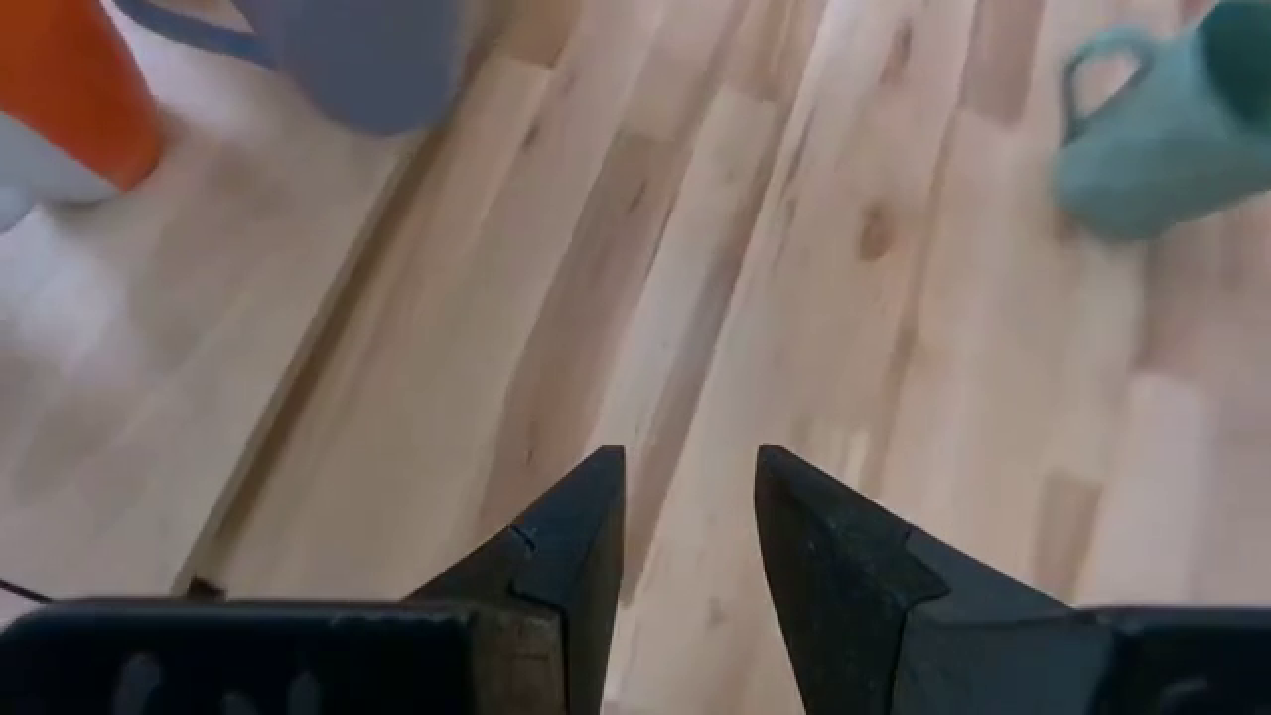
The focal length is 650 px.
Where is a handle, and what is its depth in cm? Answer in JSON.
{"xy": [1119, 40], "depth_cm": 30.2}
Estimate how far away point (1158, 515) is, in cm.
32.9
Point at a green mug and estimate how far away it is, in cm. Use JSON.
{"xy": [1162, 157], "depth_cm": 30.5}
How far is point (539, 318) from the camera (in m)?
0.317
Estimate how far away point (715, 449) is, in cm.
31.1
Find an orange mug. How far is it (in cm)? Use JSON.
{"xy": [82, 130], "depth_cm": 22.7}
